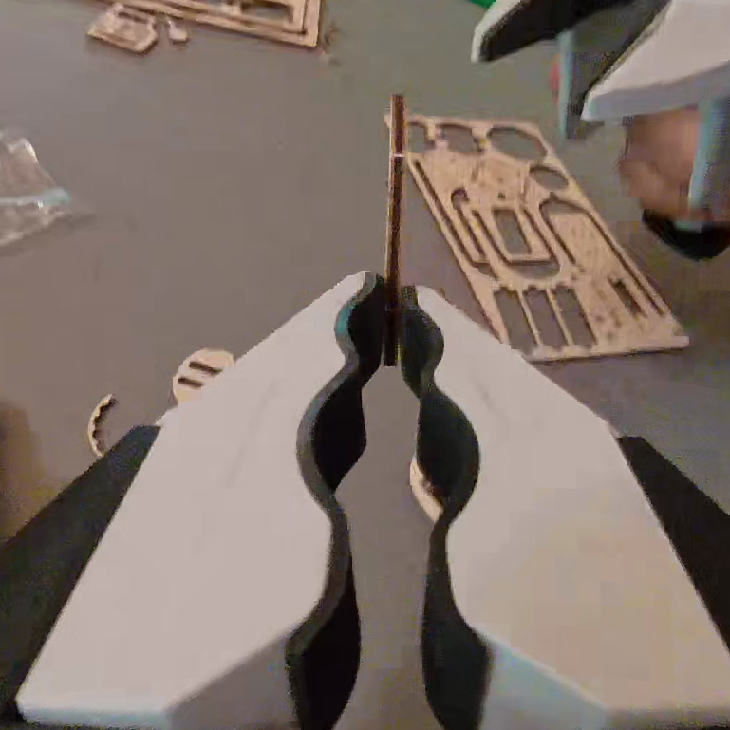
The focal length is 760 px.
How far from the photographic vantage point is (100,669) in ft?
0.23

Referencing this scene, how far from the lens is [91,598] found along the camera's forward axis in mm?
75

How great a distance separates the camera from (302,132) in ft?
1.19

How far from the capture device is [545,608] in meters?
0.07

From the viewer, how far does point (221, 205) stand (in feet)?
1.03

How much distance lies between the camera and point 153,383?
249mm

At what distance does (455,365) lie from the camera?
107 millimetres

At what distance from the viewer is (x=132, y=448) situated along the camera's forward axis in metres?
0.09

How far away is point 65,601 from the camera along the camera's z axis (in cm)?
7.5
